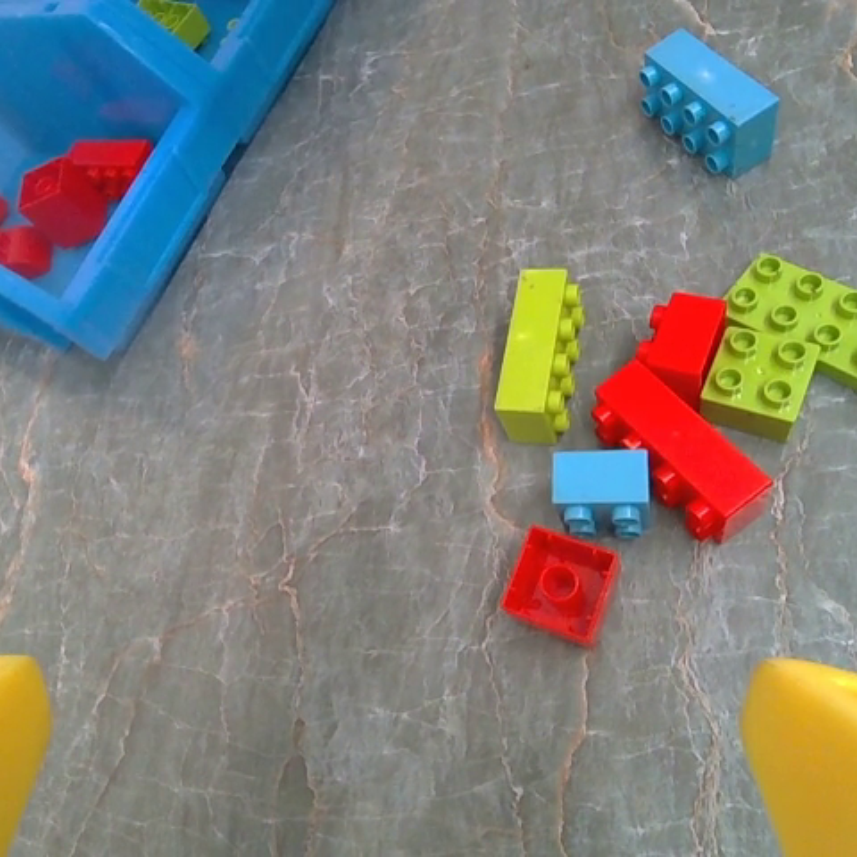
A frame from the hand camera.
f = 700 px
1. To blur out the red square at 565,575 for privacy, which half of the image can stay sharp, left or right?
Left
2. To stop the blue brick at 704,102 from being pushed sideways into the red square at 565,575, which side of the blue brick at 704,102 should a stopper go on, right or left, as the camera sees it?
Left
